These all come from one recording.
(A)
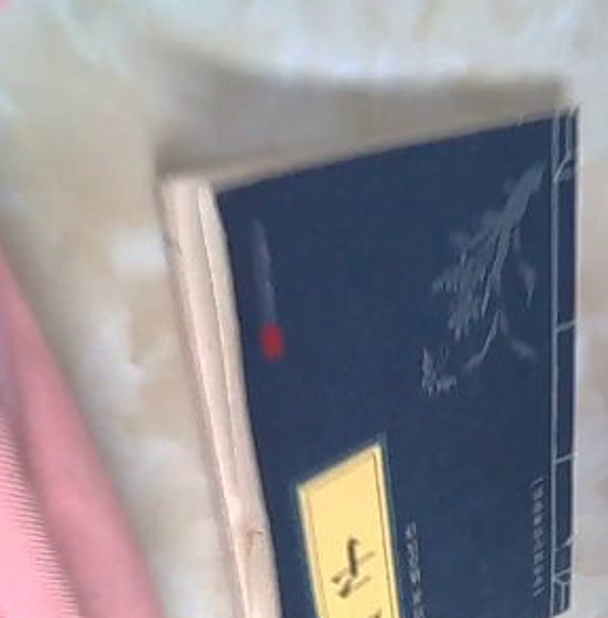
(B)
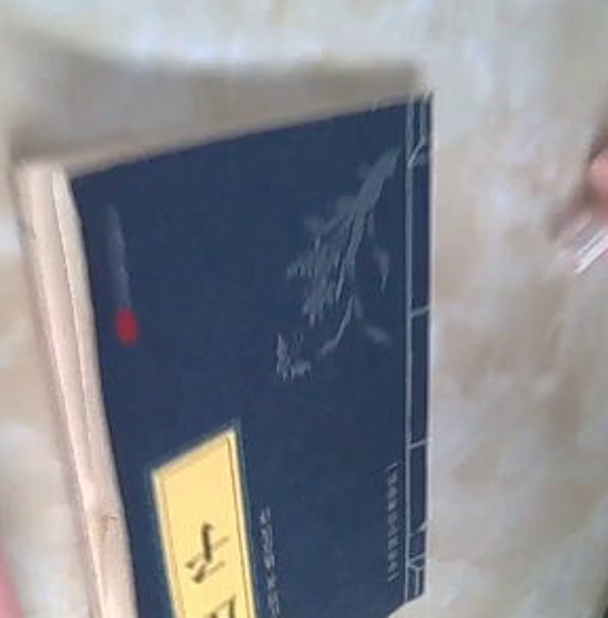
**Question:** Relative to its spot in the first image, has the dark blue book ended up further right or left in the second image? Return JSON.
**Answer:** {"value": "left"}

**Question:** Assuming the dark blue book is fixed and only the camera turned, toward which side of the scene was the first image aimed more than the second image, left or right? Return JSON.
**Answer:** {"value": "left"}

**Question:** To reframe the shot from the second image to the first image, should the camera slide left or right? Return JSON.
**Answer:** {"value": "left"}

